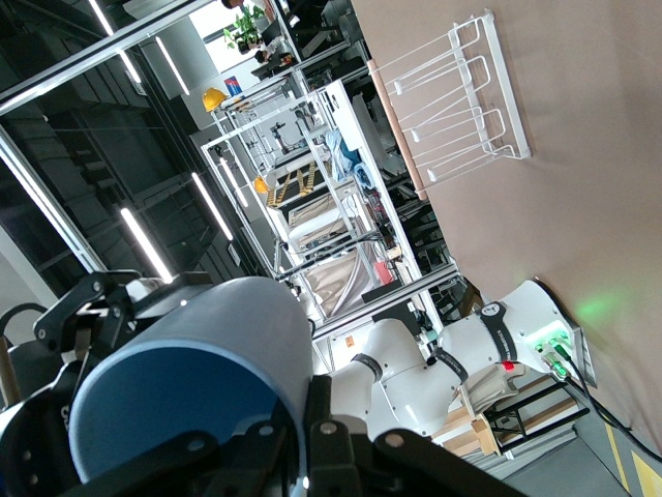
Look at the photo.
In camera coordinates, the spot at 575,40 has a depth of 45.6 cm.
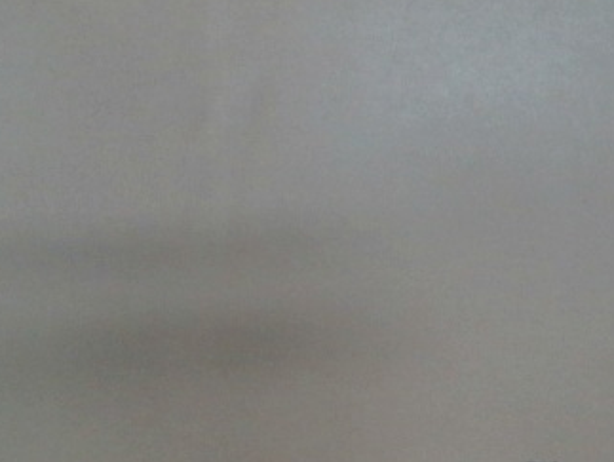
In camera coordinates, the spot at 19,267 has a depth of 67.1 cm.
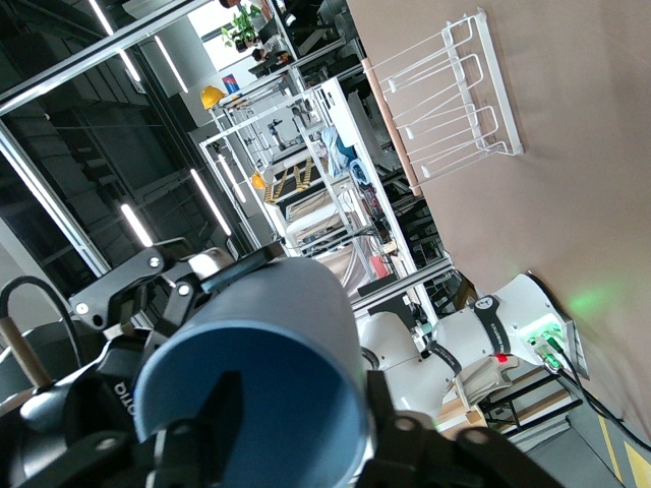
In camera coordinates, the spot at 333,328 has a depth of 14.2 cm.
